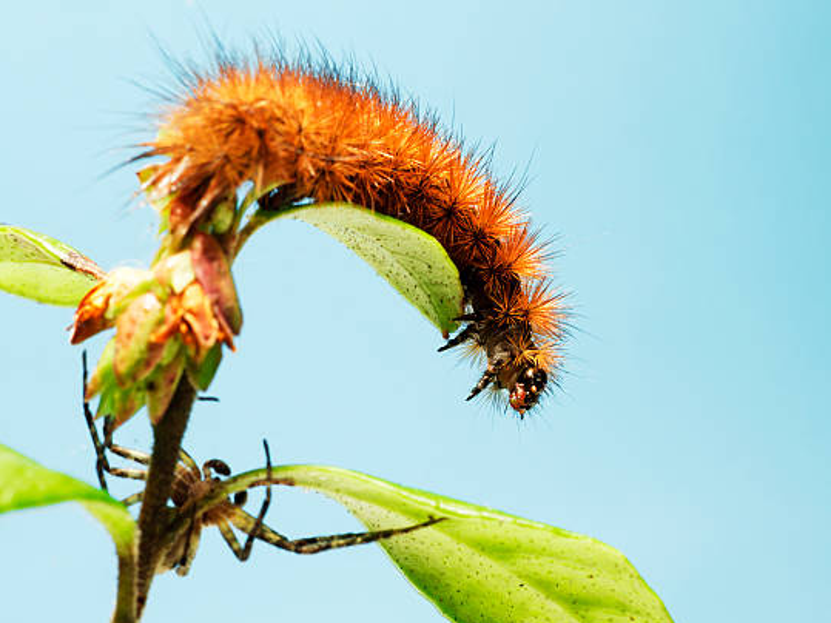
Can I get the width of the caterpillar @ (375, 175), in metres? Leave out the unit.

0.011

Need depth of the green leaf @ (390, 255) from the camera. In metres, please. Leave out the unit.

0.137

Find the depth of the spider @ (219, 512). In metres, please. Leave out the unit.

0.125

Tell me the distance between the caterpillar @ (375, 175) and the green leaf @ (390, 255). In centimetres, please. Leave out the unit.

0.8

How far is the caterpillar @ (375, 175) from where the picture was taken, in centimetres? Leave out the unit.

13.7

